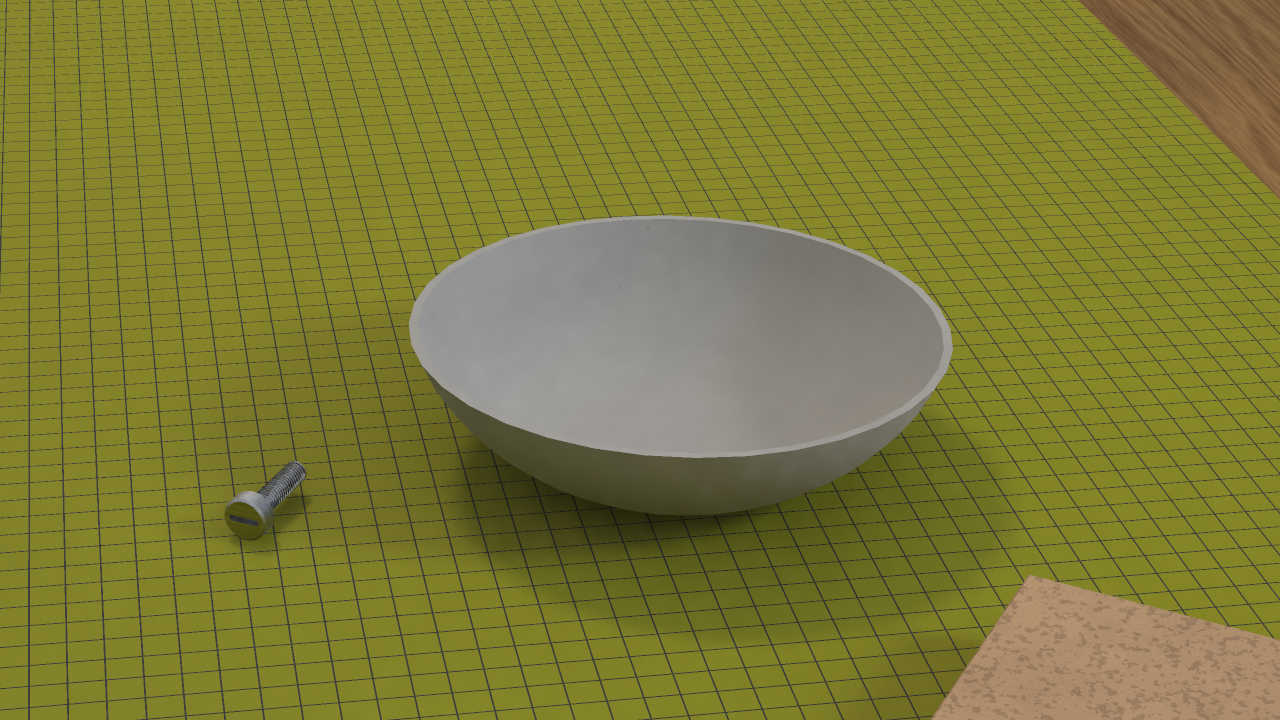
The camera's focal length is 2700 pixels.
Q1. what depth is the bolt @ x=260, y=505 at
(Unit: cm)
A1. Approx. 86.3 centimeters.

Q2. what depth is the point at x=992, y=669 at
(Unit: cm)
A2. Approx. 76.8 centimeters.

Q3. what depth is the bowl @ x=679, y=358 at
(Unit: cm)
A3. Approx. 97.5 centimeters.

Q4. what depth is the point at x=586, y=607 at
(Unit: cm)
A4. Approx. 84.0 centimeters.

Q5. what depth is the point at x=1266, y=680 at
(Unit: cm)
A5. Approx. 76.7 centimeters.

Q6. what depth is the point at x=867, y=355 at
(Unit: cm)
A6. Approx. 94.7 centimeters.

